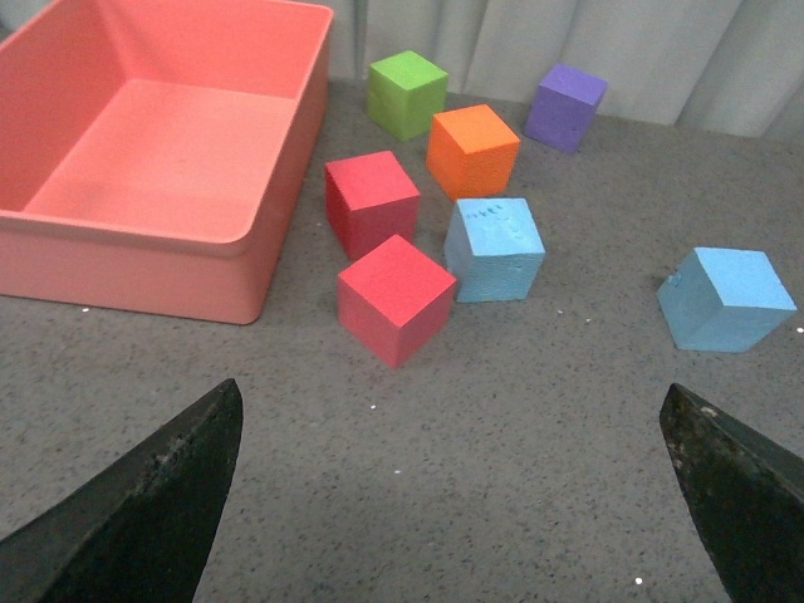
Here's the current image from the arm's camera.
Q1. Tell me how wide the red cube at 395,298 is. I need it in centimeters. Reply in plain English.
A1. 8 cm wide.

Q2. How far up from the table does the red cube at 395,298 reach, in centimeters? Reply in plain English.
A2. It stands 6 cm high.

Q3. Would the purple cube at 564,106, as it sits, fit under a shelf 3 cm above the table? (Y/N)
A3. N

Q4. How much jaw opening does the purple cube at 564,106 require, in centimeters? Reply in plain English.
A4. Close to 6 cm.

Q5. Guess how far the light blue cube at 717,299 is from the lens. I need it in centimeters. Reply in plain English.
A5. The camera is 36 cm from the light blue cube at 717,299.

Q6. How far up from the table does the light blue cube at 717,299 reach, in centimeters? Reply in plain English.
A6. Its top is 6 cm up.

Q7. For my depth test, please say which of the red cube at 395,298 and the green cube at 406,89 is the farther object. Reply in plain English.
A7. The green cube lies farther out.

